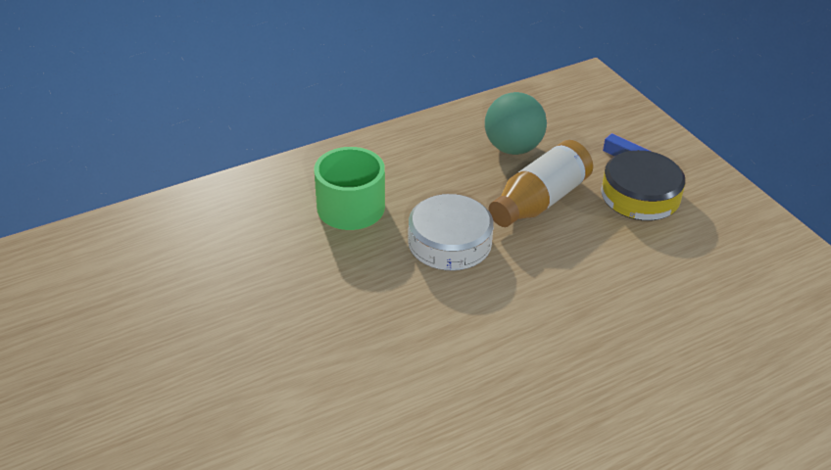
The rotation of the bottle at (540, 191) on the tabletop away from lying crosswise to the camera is 46 deg.
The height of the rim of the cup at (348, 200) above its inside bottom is 4.9 cm.
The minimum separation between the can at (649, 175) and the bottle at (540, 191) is 1.2 cm.
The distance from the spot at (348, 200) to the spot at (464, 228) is 12.2 cm.
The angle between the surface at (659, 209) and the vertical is 0 deg.
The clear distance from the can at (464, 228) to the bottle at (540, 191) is 0.7 cm.
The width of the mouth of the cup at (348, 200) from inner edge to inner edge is 6.3 cm.
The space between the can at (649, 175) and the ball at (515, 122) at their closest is 7.9 cm.
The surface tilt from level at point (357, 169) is 90 deg.
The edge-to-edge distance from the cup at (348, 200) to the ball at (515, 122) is 13.9 cm.
